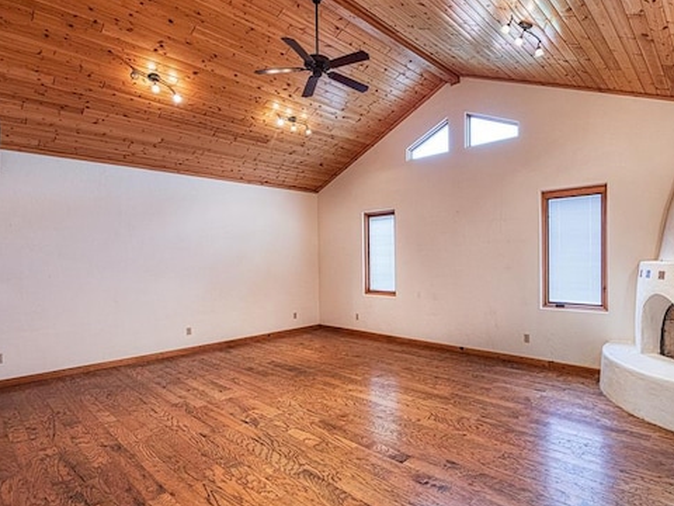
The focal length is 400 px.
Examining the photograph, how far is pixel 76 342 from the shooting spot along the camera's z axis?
5.57 meters

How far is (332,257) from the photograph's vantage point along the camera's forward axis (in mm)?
8004

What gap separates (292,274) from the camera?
7.89 metres

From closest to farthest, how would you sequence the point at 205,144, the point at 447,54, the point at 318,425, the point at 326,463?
the point at 326,463 → the point at 318,425 → the point at 447,54 → the point at 205,144

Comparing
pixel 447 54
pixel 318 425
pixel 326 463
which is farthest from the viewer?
pixel 447 54

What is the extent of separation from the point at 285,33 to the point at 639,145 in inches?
160

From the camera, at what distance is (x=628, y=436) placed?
9.31 feet

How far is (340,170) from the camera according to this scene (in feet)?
25.3

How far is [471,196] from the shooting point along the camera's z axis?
18.6 ft

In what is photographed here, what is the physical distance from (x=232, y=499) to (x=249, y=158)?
5134 mm

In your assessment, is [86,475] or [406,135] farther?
[406,135]

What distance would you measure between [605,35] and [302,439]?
4.04 metres

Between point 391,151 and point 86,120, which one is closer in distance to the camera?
point 86,120

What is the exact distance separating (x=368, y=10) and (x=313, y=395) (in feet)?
13.0

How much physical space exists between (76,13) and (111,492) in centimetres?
377

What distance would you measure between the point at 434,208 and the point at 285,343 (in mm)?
3377

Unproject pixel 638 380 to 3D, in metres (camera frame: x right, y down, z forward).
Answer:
(2.62, 1.11, 3.18)

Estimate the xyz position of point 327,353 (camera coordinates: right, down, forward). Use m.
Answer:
(-0.11, 1.53, 6.07)

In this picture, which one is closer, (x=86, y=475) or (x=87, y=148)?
(x=86, y=475)

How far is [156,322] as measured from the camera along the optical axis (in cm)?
621

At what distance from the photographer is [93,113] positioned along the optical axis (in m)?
4.90

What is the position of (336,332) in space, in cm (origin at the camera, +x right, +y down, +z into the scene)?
(2, 155, 775)

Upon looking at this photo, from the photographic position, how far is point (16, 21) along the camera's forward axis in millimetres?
3692
